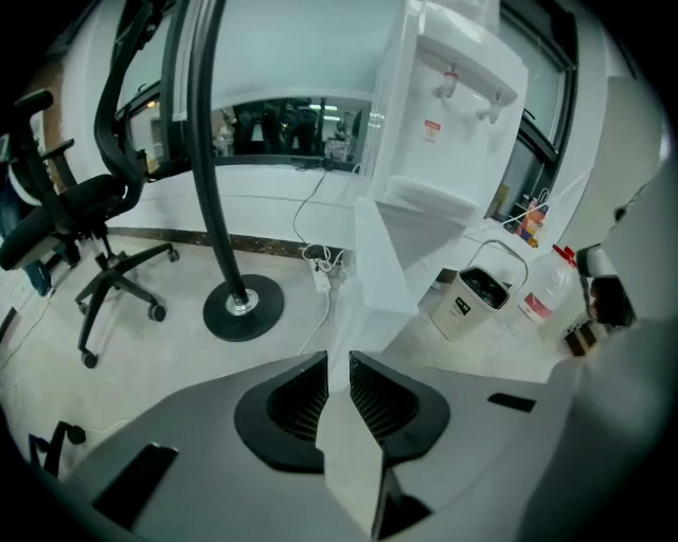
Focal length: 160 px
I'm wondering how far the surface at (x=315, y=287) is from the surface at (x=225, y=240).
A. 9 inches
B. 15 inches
B. 15 inches
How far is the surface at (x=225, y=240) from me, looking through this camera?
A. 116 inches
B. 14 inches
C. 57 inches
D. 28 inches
B. 14 inches
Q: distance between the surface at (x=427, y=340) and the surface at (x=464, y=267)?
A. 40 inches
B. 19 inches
B. 19 inches
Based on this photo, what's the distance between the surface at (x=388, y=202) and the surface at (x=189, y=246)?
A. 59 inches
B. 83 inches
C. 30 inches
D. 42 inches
D. 42 inches
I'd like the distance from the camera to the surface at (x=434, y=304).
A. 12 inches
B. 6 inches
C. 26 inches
C. 26 inches
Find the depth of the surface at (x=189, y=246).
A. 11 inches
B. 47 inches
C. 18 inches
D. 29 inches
D. 29 inches
